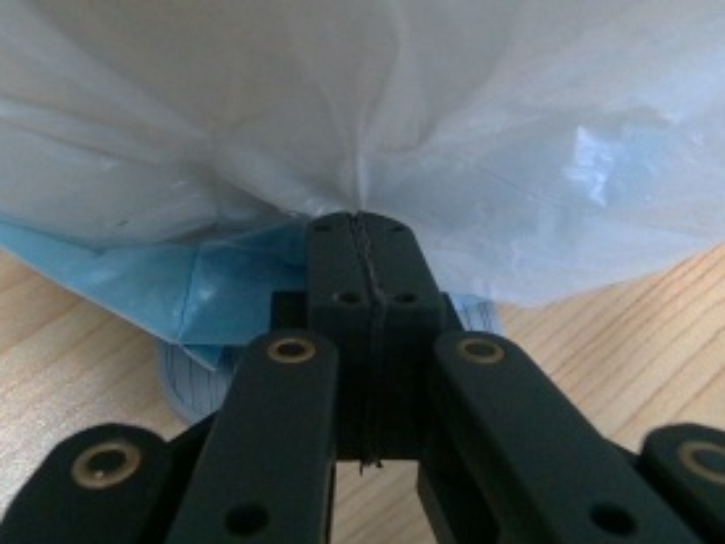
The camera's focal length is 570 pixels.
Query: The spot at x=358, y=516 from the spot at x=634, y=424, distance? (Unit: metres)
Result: About 0.062 metres
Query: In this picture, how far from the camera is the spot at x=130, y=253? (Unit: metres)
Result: About 0.109 metres
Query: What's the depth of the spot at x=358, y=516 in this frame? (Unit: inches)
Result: About 4.2 inches
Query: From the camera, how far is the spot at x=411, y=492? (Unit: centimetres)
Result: About 11.0 centimetres
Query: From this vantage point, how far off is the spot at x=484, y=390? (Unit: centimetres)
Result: About 6.8 centimetres
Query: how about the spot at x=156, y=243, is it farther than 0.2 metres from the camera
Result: No
